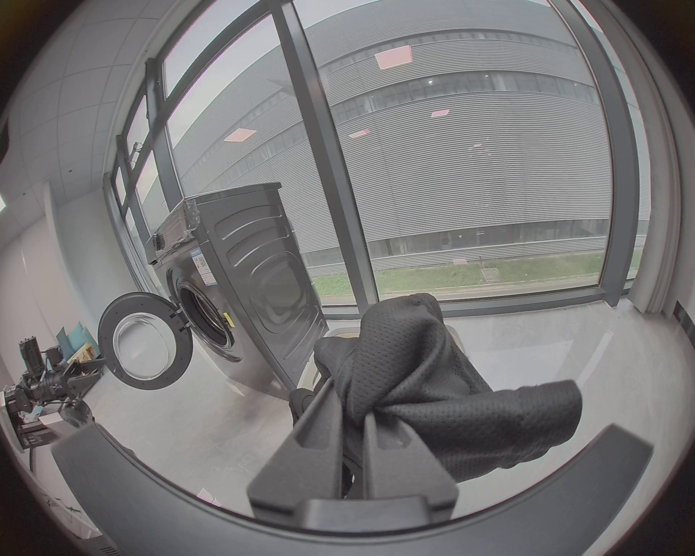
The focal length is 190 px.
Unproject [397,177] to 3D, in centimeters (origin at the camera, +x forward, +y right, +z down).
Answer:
(76.1, 22.1, -44.6)

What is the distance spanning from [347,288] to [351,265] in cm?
28.4

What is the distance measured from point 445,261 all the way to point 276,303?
793 millimetres

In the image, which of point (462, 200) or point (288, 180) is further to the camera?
point (288, 180)

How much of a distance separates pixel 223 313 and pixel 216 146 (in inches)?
46.95

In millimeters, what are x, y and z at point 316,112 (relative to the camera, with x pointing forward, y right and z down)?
(601, -124, -663)

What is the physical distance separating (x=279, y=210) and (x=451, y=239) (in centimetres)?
76.9

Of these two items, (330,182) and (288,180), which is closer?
(330,182)

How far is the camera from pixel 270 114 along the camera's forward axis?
0.76 m

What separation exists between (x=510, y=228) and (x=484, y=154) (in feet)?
1.16

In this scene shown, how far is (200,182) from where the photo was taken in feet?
3.72

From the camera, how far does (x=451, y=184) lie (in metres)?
0.70

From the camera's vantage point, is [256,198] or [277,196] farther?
[277,196]

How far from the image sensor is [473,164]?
0.62 m

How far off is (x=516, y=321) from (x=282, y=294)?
108.0cm

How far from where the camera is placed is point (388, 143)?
0.70 meters

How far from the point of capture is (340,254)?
3.412 ft

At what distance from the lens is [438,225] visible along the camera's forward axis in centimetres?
80.4

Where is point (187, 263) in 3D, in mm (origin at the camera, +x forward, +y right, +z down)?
(451, -474, -42)

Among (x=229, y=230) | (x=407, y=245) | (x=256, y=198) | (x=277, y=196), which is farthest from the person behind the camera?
(x=407, y=245)

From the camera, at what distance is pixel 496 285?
83.4 centimetres

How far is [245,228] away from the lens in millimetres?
526

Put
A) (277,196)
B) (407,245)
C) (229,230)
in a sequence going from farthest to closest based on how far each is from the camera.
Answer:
(407,245), (277,196), (229,230)
